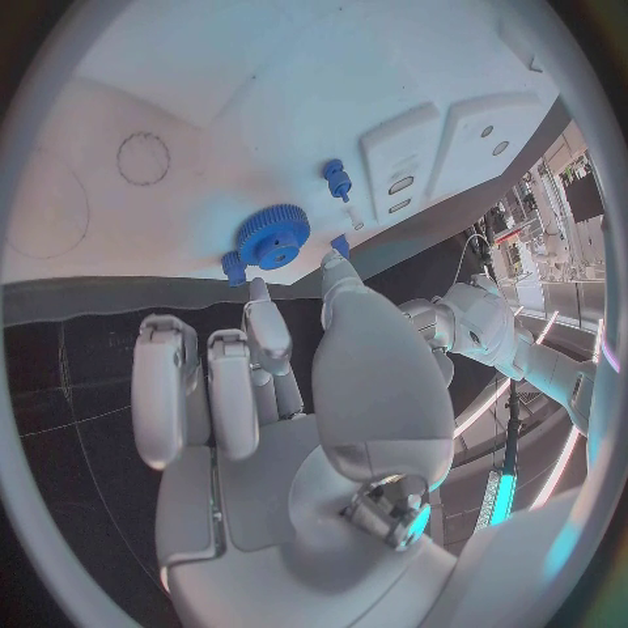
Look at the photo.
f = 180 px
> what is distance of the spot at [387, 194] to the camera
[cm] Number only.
13.5
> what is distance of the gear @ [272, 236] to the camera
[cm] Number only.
12.4
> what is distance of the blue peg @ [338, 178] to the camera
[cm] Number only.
9.7
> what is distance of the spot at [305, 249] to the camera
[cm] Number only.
20.9
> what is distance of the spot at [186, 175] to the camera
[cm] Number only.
6.4
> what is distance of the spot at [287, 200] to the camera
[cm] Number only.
11.7
